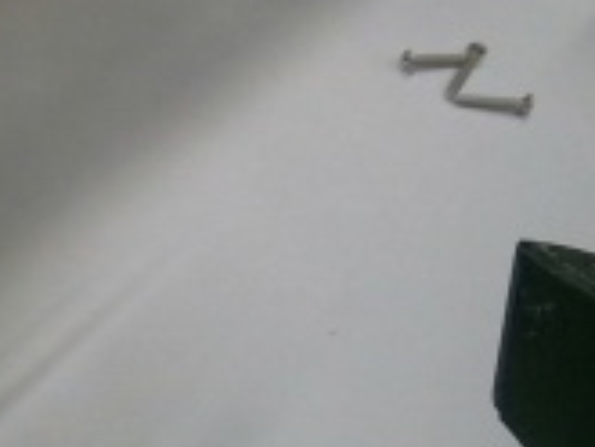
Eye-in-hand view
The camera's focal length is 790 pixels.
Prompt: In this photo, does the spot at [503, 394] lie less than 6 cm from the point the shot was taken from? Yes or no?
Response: No

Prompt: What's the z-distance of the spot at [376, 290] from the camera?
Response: 22.2 cm or so.

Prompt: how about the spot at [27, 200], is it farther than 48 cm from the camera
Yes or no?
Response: No

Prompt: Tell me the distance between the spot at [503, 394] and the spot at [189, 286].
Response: Close to 11.6 cm.

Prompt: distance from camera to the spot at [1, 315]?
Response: 18.9 cm.

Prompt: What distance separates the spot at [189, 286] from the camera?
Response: Estimated at 20.8 cm.

